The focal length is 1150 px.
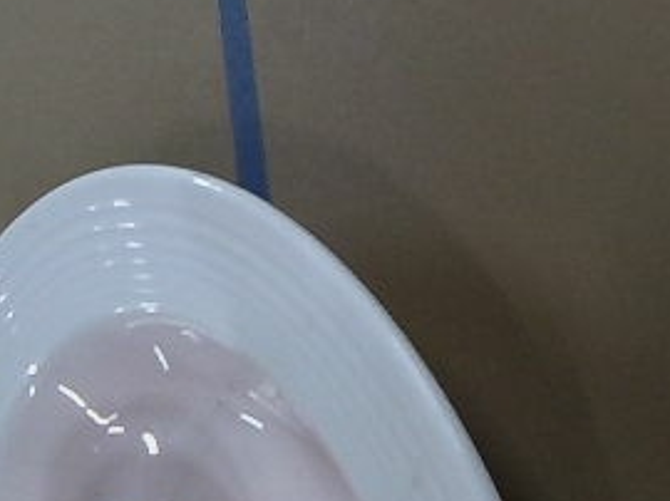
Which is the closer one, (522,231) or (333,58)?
(522,231)

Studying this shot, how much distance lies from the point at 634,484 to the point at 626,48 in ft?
0.23

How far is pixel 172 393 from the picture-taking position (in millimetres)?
247

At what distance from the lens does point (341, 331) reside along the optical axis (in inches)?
7.43

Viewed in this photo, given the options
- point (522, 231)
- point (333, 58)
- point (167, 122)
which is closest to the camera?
point (522, 231)

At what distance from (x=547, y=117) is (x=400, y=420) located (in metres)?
0.06

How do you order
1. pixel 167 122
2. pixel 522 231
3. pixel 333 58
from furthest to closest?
pixel 167 122 > pixel 333 58 > pixel 522 231

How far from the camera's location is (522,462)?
0.683 ft

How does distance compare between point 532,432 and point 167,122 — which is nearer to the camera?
point 532,432

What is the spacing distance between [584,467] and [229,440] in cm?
7.6

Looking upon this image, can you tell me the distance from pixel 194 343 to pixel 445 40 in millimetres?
77

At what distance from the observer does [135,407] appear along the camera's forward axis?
10.15 inches

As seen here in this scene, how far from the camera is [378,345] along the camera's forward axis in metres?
0.18

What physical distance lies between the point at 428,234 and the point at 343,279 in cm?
4.0

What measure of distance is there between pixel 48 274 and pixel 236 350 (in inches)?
2.50

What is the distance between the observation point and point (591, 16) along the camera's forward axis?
0.19 m

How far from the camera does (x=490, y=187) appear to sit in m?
0.21

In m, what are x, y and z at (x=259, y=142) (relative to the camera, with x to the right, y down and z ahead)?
(-0.017, -0.025, 0.260)

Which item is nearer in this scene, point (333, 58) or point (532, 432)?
point (532, 432)

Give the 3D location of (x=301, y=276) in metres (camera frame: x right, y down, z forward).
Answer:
(-0.006, 0.004, 0.195)

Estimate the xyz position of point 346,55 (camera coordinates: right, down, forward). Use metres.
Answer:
(0.002, -0.041, 0.238)

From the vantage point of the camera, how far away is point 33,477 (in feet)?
0.93

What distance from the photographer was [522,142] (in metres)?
0.21
